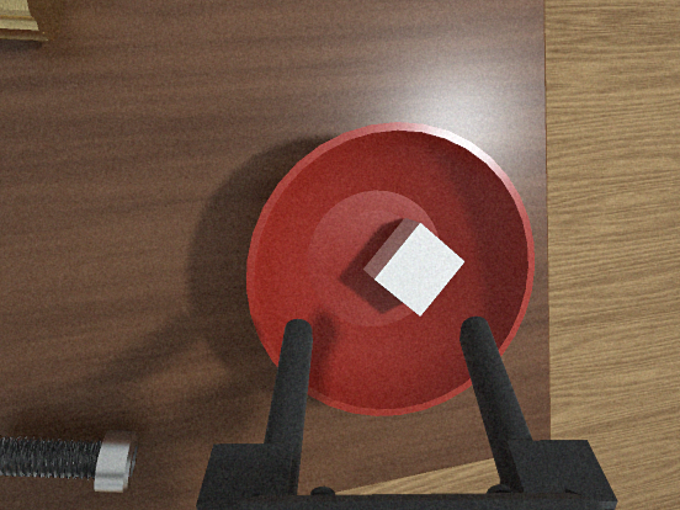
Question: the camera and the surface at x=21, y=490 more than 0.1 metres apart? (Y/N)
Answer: Y.

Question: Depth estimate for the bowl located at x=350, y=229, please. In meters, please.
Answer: Roughly 0.234 metres.

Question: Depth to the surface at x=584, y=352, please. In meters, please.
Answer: Roughly 1.310 metres.

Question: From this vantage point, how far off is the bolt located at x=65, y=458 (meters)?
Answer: Roughly 0.213 metres.

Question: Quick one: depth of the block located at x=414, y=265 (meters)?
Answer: Roughly 0.219 metres.

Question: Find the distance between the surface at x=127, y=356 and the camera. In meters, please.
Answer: Roughly 0.229 metres.

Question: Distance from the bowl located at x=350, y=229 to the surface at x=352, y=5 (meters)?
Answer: Roughly 0.097 metres.

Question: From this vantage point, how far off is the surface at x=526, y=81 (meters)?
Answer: Roughly 0.242 metres.

